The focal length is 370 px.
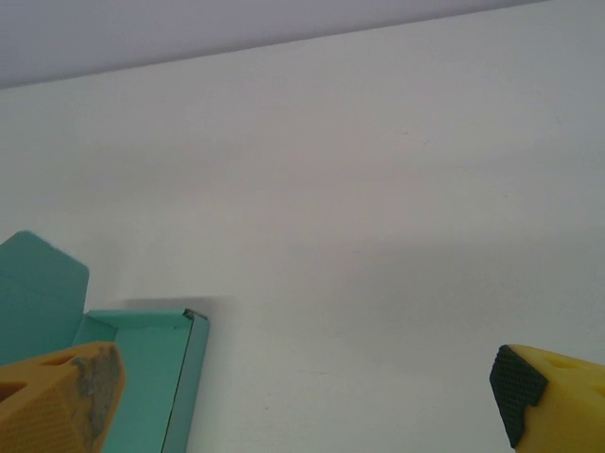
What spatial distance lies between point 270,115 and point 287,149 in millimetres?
70

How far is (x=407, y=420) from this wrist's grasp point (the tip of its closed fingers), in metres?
0.215

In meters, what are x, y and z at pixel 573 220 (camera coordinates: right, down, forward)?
(0.233, -0.005, 0.318)

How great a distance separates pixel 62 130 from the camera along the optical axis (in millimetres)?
568

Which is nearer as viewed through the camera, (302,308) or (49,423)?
(49,423)

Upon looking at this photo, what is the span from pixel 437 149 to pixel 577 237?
5.98 inches

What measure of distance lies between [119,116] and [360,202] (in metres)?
0.407

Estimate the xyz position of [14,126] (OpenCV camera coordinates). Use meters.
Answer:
(-0.481, -0.165, 0.606)

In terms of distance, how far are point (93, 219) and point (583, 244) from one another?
0.513m

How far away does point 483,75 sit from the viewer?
0.435 meters

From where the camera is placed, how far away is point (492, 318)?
290mm

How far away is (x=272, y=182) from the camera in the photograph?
0.417 metres

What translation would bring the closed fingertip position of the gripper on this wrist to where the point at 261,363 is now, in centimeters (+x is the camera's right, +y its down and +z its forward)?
(-3.8, 8.1, 21.7)

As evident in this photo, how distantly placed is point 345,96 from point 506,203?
0.770ft

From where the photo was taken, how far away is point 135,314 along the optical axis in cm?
33.2

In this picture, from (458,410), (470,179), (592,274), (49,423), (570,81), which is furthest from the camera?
(570,81)

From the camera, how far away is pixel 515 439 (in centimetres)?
8.5

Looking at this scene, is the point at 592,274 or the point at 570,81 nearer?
the point at 592,274

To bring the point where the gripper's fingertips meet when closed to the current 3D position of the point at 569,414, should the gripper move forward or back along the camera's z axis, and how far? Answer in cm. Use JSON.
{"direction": "back", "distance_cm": 2.6}

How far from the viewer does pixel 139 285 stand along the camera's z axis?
1.249 feet

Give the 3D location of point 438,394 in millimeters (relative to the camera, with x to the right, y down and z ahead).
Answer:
(98, 124, 270)

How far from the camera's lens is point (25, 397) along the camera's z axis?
66mm

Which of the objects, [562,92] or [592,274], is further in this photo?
[562,92]

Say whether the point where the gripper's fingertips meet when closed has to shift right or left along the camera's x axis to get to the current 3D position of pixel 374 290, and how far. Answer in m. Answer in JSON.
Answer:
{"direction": "right", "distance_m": 0.060}

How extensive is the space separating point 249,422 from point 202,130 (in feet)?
1.186

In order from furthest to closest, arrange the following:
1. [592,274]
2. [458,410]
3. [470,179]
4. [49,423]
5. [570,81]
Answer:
[570,81], [470,179], [592,274], [458,410], [49,423]

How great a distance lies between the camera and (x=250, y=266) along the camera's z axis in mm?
364
